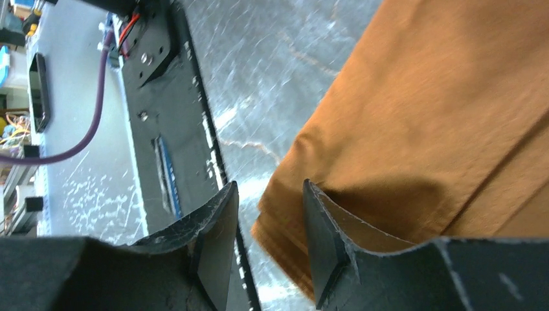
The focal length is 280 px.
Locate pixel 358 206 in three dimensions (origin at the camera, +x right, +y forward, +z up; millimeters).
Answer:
(41, 135, -24)

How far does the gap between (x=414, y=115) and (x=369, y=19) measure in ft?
0.18

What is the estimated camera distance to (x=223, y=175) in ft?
0.68

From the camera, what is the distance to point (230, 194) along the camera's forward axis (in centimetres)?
12.3

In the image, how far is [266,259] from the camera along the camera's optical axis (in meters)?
0.18

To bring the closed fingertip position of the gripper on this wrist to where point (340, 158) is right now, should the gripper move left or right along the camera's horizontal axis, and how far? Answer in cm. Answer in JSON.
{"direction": "right", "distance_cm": 3.5}

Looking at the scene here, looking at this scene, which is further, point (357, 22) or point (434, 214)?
point (357, 22)

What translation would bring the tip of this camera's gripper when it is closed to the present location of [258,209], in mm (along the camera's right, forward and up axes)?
(-8, 33, -18)

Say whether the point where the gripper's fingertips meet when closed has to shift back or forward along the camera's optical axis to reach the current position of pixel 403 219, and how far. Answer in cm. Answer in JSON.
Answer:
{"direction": "back", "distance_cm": 2.7}

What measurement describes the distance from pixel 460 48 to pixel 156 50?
236 millimetres

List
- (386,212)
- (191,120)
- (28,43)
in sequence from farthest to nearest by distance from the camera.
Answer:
(28,43), (191,120), (386,212)

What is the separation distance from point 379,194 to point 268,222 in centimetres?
6.5

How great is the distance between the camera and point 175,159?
24.4cm

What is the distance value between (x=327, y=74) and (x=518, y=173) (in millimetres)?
94

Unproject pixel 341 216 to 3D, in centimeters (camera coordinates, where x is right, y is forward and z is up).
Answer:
(2.4, 9.6, -2.1)

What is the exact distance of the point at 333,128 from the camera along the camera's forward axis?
0.14 m

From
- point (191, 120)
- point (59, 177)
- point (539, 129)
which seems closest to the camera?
point (539, 129)

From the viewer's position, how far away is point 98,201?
1.159 ft

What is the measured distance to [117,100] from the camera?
0.32 metres

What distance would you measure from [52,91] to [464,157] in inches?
25.16

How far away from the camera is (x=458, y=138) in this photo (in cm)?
10.8

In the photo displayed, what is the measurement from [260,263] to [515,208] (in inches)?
5.31

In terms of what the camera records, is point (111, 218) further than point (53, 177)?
No

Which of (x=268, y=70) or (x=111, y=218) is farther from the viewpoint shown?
(x=111, y=218)

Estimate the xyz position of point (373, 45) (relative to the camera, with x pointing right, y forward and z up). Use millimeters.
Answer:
(47, 130, 52)

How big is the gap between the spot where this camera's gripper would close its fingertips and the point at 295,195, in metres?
0.01

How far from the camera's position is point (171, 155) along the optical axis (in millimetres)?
247
